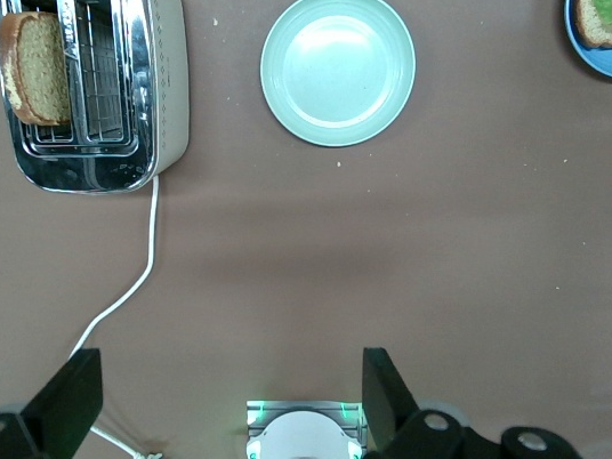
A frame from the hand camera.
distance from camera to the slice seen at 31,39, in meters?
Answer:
approx. 0.401 meters
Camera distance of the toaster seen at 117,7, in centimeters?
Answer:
approx. 41.2 centimeters
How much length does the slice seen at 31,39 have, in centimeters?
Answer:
approx. 10.1 centimeters
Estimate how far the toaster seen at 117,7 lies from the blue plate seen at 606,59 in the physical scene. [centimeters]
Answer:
approx. 59.9 centimeters
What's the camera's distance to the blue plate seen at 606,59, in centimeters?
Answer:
approx. 56.4 centimeters
